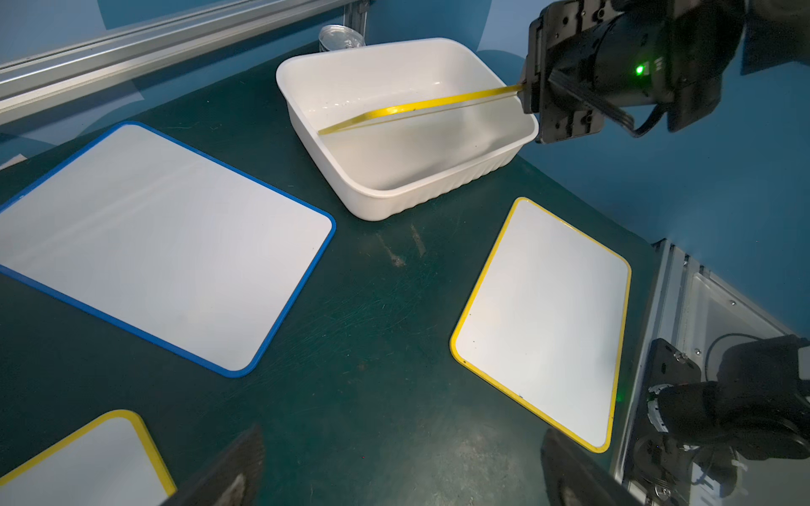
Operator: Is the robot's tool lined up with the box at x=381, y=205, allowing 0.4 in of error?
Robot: No
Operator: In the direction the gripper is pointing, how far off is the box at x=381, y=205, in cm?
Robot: 26.8 cm
